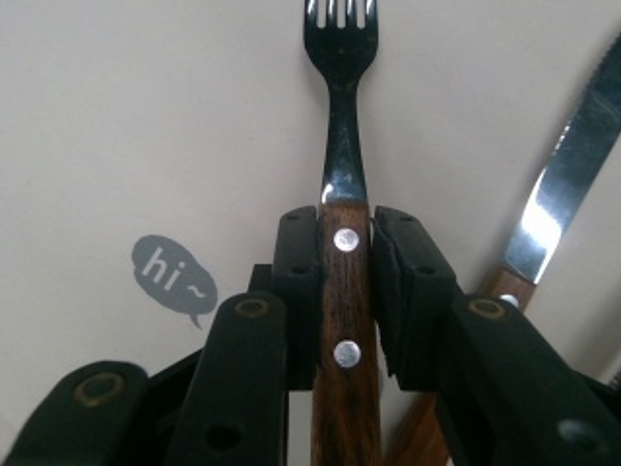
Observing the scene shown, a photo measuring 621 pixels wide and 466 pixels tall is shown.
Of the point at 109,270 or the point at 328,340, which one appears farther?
the point at 109,270

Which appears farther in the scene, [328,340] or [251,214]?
[251,214]

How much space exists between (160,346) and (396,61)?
0.118 meters

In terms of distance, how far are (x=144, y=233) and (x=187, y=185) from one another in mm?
21

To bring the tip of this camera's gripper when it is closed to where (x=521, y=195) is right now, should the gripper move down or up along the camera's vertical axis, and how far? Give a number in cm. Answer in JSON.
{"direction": "up", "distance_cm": 1.8}

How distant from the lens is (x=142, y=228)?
0.445 ft

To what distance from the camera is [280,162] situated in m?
0.135

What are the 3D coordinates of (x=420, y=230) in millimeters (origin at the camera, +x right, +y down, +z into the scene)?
(24, -1, 91)

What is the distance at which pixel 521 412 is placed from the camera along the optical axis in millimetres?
48

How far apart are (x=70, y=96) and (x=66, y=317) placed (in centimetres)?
7.3

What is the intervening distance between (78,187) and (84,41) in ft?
0.163

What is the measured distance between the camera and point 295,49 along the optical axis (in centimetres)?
13.8

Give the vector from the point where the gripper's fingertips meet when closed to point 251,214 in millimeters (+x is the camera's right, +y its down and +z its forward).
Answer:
(-28, -12, 22)

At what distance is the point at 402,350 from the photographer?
77 mm

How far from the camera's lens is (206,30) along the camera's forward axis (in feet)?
0.458

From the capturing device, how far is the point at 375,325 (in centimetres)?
9.0

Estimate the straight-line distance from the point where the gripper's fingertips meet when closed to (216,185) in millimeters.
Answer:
50

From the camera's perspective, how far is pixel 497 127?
0.132m

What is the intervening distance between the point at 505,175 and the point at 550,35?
4.8 cm

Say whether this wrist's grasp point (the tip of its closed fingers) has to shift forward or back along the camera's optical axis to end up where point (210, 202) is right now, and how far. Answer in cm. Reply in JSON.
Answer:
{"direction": "forward", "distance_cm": 2.3}

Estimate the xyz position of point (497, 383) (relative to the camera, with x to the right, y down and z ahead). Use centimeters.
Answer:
(2.4, 1.9, 5.4)

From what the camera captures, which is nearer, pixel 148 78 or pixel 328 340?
pixel 328 340

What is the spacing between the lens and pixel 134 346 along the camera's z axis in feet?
0.435

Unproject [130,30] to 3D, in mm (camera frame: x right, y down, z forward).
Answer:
(-60, -68, 141)

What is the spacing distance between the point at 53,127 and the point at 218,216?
64mm
